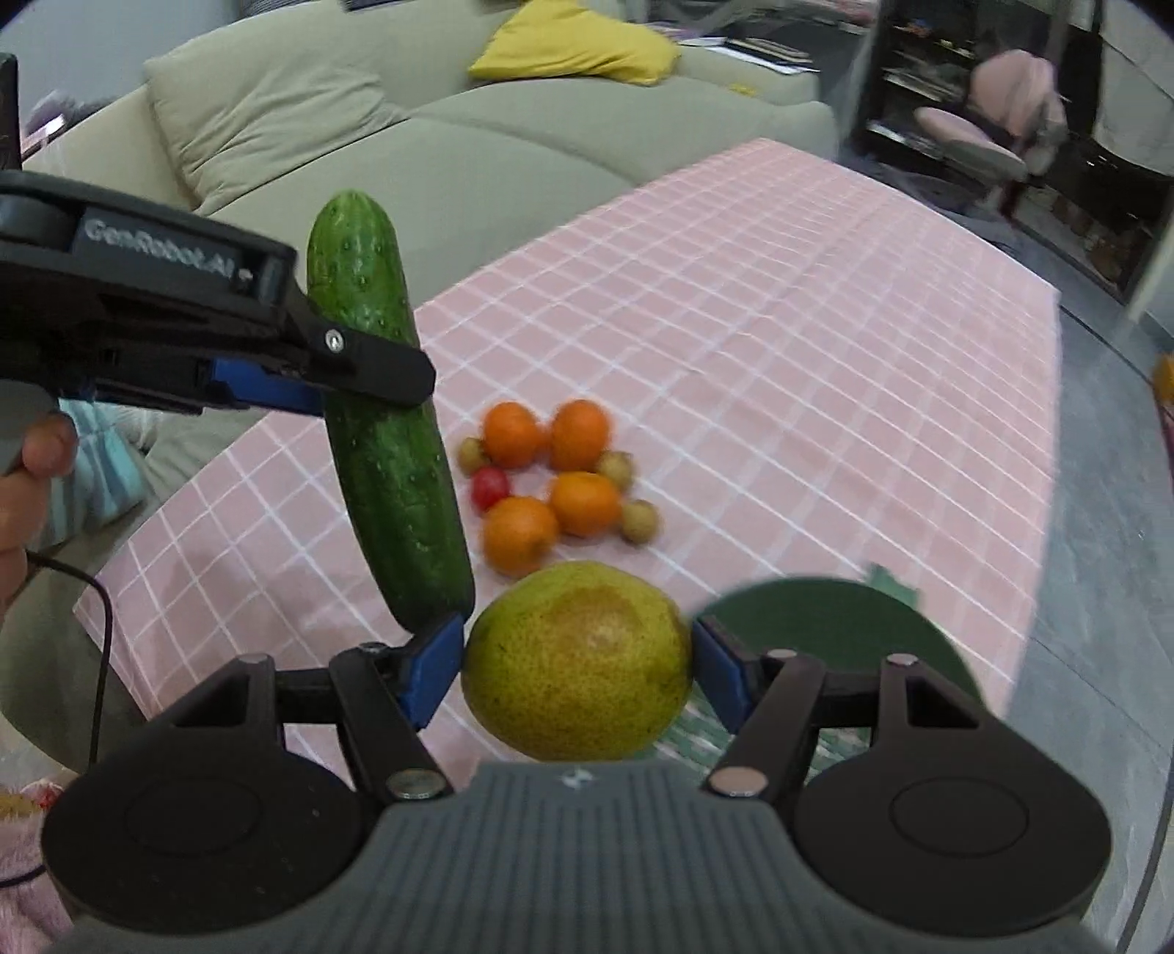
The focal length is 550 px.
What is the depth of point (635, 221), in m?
0.585
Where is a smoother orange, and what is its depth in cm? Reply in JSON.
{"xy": [585, 501], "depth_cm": 31.9}
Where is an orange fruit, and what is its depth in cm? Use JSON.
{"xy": [519, 531], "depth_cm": 30.1}
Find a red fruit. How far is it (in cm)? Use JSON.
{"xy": [491, 485], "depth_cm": 34.1}
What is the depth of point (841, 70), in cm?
174.7
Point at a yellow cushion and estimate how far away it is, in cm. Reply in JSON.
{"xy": [552, 37], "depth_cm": 95.6}
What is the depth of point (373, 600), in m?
0.315
